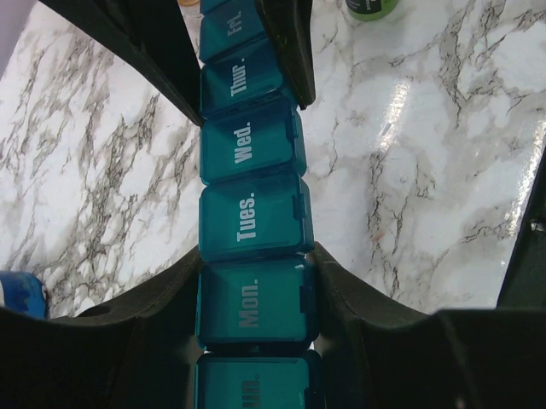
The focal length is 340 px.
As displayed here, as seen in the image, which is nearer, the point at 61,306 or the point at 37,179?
the point at 61,306

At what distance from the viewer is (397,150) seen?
0.913 ft

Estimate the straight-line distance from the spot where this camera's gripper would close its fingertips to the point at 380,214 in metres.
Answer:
0.156

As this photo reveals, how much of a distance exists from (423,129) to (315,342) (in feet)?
0.730

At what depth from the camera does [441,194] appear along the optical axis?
260mm

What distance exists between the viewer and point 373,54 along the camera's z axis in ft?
0.992

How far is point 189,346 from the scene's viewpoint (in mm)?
106

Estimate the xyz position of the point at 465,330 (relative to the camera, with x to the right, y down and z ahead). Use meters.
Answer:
(0.019, 0.012, 0.033)

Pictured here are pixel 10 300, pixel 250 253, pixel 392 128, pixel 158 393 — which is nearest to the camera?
pixel 158 393

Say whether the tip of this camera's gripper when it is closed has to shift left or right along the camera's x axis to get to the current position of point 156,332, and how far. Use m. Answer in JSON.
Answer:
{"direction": "left", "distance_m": 0.021}

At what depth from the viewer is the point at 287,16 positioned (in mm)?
98

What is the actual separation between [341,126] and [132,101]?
26.0cm

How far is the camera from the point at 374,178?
0.922 ft

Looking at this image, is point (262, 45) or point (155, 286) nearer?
point (155, 286)

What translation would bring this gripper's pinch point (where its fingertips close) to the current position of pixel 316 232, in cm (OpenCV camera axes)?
(4.2, 0.2, 14.1)

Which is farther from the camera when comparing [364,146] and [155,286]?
[364,146]

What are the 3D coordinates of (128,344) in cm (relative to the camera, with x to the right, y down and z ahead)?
(-2.8, 2.6, 6.4)

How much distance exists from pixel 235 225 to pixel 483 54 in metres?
0.272

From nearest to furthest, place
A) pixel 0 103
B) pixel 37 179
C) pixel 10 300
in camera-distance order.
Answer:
1. pixel 10 300
2. pixel 37 179
3. pixel 0 103

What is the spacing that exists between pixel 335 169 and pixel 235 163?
0.186m

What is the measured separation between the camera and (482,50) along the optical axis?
26.9 cm

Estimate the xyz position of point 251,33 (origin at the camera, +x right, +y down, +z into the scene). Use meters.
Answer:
(-0.010, -0.070, 0.133)

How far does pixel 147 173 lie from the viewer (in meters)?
0.372

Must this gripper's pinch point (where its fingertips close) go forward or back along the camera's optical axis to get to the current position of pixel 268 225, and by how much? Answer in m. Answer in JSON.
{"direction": "back", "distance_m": 0.040}

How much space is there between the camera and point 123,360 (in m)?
0.062

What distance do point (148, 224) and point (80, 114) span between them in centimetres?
19.9

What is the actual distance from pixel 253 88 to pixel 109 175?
32.7 cm
